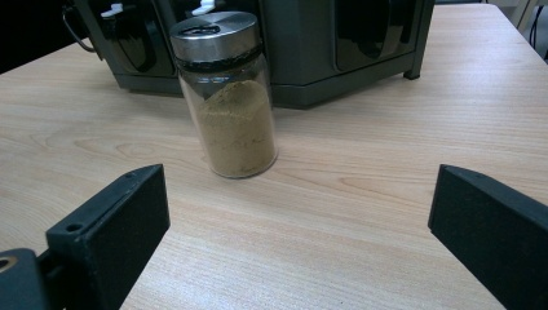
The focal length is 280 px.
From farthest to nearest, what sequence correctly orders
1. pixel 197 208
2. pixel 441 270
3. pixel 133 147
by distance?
pixel 133 147, pixel 197 208, pixel 441 270

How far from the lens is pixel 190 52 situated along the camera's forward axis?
124mm

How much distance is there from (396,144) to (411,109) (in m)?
0.042

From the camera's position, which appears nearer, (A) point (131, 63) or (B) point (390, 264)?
(B) point (390, 264)

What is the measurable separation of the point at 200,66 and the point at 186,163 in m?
0.068

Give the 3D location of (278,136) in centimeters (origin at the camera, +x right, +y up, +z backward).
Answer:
(0.4, 1.3, -18.3)

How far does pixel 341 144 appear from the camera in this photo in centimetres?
16.9

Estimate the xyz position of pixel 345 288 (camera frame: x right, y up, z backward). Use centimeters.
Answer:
(2.7, -4.9, -10.3)

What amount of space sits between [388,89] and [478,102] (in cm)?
5.8

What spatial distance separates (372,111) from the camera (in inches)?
7.56

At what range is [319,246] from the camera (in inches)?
4.63

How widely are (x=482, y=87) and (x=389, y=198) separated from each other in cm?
13.5

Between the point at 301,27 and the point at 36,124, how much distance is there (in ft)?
0.781

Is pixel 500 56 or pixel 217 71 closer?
pixel 217 71

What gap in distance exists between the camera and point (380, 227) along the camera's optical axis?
0.397ft

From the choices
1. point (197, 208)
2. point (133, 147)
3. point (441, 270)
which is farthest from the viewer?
point (133, 147)

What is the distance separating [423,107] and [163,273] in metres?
0.183

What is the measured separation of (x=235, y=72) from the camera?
0.421ft

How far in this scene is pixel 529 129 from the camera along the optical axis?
15.8 cm

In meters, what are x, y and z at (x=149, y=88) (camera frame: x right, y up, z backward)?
(-0.111, 0.061, -0.251)

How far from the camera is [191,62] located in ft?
0.413

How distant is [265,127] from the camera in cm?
15.0

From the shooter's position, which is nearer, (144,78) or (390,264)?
(390,264)
